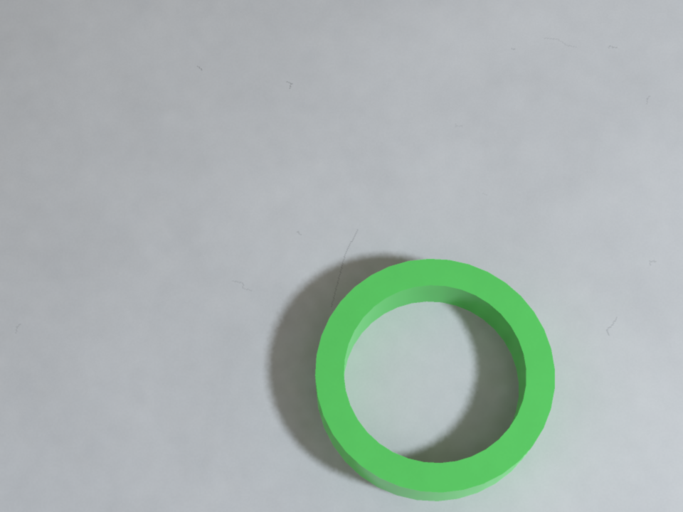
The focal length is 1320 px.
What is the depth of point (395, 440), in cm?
56.5
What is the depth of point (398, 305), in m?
0.581
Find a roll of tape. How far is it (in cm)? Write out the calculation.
Pixel: (467, 296)
Edge pixels: (435, 259), (435, 500)
Size in pixels = 500 - 259 = 241 px
True size ≈ 10.2 cm
Distance from the camera = focal length · true size / size in pixels = 1320 · 10.2 / 241 = 55.9 cm
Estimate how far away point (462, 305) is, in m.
0.581
